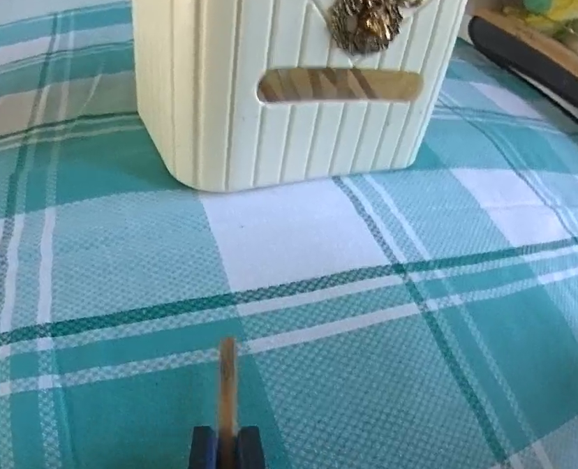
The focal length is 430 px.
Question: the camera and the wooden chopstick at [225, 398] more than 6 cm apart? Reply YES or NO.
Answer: YES

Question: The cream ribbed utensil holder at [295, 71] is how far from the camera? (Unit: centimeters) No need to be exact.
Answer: About 18 cm.

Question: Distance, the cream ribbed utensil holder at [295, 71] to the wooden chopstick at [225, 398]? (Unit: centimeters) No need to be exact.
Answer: Just about 14 cm.

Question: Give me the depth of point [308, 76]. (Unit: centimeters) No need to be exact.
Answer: Estimated at 19 cm.

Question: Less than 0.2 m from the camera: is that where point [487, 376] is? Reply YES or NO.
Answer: YES

